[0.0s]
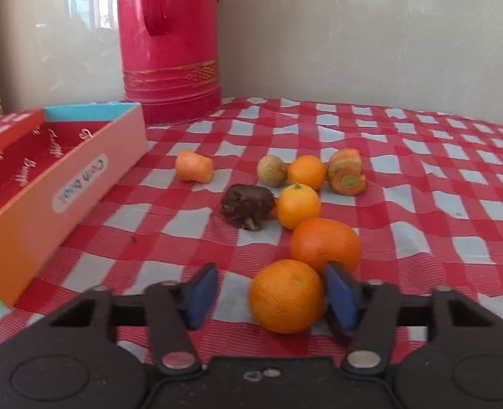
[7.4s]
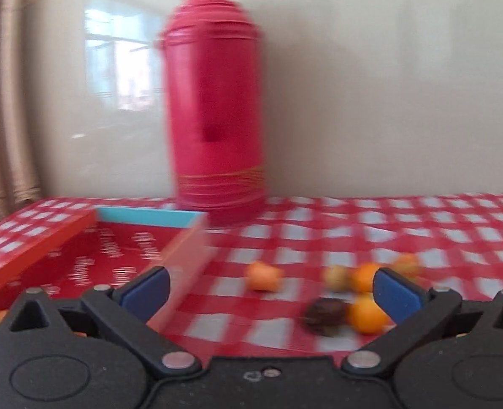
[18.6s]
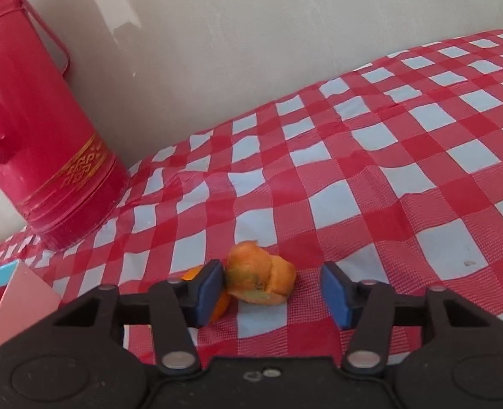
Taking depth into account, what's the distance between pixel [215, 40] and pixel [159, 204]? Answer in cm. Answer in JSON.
{"value_cm": 20.5}
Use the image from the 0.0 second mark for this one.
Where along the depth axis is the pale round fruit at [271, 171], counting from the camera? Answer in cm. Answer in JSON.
{"value_cm": 25.7}
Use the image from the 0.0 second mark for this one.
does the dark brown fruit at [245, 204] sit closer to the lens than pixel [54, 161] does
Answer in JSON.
{"value": true}
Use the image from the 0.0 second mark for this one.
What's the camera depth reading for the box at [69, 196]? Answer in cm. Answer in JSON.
{"value_cm": 21.4}
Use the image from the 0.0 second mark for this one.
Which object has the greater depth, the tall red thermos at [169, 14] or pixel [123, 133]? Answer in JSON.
{"value": "tall red thermos at [169, 14]"}
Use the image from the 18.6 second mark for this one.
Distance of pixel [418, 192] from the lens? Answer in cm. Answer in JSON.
{"value_cm": 17.3}
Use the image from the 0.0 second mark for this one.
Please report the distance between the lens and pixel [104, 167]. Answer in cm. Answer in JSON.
{"value_cm": 25.7}
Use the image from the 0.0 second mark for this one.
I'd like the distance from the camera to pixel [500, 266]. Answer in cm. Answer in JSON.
{"value_cm": 17.1}
